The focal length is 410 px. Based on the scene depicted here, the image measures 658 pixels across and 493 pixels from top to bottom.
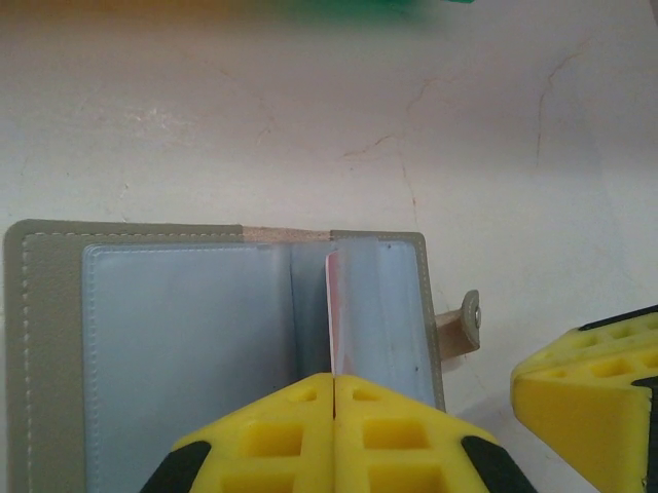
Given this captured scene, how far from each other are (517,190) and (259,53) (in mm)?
176

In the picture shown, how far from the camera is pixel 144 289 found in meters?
0.13

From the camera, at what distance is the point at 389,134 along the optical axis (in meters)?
0.21

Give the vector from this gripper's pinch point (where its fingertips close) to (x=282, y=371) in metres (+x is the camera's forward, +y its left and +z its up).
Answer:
(0.053, 0.019, -0.011)

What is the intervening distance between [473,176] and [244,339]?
164 millimetres

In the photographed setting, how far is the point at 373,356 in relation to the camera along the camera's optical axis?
0.16 meters

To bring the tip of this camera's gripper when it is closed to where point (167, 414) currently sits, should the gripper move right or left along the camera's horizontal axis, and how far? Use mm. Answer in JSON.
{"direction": "left", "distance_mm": 52}

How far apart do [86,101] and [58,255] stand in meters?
0.05

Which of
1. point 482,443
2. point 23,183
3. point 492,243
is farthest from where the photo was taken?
point 492,243

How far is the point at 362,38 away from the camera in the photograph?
8.31 inches

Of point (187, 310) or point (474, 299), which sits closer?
point (187, 310)

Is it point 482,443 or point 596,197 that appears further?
point 596,197

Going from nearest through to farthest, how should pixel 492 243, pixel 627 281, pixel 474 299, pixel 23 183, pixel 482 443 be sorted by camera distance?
1. pixel 482 443
2. pixel 23 183
3. pixel 474 299
4. pixel 492 243
5. pixel 627 281

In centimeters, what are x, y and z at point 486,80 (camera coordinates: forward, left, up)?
(26.3, -10.3, 10.8)

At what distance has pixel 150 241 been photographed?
0.14 metres

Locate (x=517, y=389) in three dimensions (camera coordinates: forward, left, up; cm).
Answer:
(13.2, -6.2, -4.7)

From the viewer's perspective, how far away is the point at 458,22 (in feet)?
0.85

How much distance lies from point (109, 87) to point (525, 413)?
179 mm

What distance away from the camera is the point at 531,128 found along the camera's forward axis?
0.28 metres

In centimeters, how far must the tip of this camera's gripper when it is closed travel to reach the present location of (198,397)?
5.8

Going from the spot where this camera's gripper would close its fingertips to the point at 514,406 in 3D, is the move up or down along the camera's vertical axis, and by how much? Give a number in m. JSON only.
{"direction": "down", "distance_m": 0.019}

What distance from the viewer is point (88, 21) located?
0.14m

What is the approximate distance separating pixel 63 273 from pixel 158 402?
0.160 ft

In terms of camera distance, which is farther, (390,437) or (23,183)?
(23,183)

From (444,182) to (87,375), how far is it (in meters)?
0.18

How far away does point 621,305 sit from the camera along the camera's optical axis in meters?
0.29

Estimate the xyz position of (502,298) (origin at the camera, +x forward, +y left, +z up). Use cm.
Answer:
(22.6, -9.7, -2.9)
